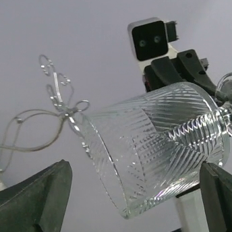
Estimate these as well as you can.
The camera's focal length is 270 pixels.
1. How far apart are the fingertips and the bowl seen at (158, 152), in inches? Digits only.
0.9
